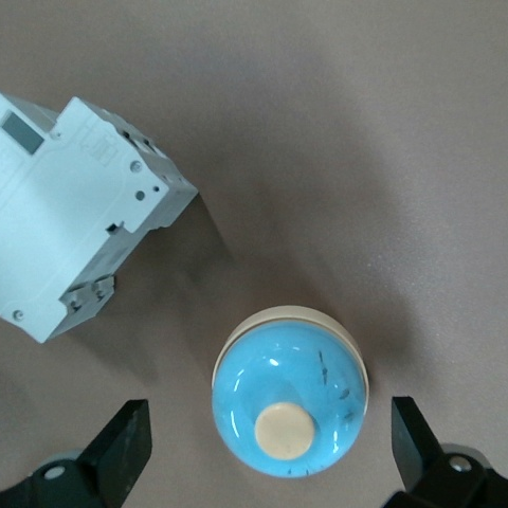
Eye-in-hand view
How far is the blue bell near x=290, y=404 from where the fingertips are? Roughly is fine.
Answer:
3 centimeters
